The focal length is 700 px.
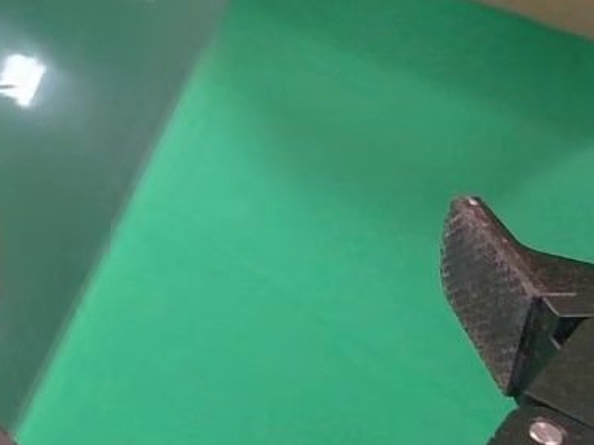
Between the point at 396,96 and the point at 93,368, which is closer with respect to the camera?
the point at 396,96

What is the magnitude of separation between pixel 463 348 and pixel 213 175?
0.467 feet

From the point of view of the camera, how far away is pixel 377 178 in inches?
12.50

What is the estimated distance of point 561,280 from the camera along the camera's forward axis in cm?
13.0

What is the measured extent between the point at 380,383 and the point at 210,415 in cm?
8.9

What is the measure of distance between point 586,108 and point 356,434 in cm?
16.3

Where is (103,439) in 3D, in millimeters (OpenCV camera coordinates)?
(-106, 119, 375)

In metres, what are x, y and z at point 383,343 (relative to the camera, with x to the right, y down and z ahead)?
(0.035, 0.051, 0.313)

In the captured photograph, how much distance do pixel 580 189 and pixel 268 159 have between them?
0.440 ft

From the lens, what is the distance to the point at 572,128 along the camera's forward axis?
0.939ft

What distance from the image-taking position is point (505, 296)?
0.446 ft

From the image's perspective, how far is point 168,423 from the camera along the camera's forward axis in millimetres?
358

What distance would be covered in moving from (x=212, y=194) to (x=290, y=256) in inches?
2.12

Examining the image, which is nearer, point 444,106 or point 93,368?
point 444,106

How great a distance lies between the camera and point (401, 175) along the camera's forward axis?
0.314m

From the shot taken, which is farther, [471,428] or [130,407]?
[130,407]

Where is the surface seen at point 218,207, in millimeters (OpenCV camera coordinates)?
(-40, -8, 352)

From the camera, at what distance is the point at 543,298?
0.409ft

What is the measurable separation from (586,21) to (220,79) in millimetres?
168

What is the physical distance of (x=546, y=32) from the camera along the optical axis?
291 millimetres

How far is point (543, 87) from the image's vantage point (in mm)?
292
